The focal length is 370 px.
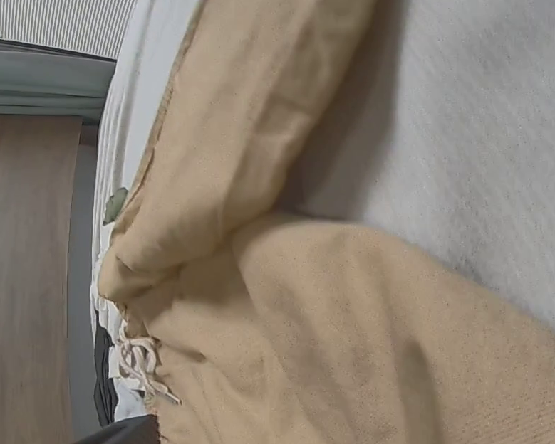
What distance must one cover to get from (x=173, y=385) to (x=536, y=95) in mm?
342

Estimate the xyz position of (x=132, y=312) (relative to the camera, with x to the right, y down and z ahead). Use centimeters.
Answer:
(-15.4, 9.3, 37.1)

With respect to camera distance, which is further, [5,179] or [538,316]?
[5,179]

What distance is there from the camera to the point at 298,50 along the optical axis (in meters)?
0.106

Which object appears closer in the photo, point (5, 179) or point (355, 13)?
point (355, 13)

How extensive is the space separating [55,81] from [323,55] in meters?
1.453

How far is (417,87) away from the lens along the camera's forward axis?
9.4cm

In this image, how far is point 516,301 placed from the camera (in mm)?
68

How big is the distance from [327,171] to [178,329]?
159 mm

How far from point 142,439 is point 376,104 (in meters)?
0.116

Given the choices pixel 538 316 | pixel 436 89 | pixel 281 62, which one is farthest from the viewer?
pixel 281 62

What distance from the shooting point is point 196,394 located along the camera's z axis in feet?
0.802

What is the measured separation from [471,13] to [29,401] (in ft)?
3.878

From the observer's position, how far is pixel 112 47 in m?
1.258

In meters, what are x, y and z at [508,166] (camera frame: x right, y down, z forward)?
(0.050, -0.013, 0.071)

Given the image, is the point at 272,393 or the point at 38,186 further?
the point at 38,186

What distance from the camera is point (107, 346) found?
22.01 inches

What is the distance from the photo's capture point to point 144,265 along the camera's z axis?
0.722 ft

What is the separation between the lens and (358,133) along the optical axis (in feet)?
0.376

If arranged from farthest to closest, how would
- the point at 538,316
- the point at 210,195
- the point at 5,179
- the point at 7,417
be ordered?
the point at 5,179
the point at 7,417
the point at 210,195
the point at 538,316

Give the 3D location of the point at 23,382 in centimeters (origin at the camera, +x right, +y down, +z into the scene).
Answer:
(-71.3, 42.7, 86.2)

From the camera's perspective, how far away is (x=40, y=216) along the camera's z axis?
112.8cm

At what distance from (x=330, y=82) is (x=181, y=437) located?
0.318 metres
